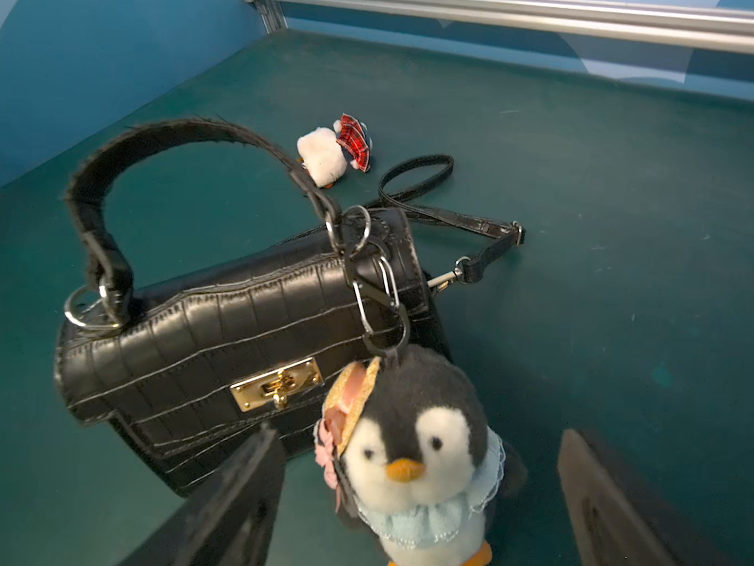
Pulling the bag @ [208, 348] to centre it in the picture: is the leading edge its right or left side?
right
If the arm carries something sideways from the red-capped penguin @ [322, 153] to the top handle @ [161, 136], which direction does it move across the picture, left or right?
left
If this image had been mistakenly mirrored left-to-right, on which side of the top handle @ [161, 136] would the red-capped penguin @ [322, 153] appear, left or right?
left
Suppose a radar at the camera lens pinged once. Would the echo off the top handle @ [161, 136] arrive after the echo off the red-capped penguin @ [322, 153]?
no
A shout from the camera bounces off each object. Which of the red-capped penguin @ [322, 153] or the top handle @ [161, 136] sends its echo back quicker?
the top handle
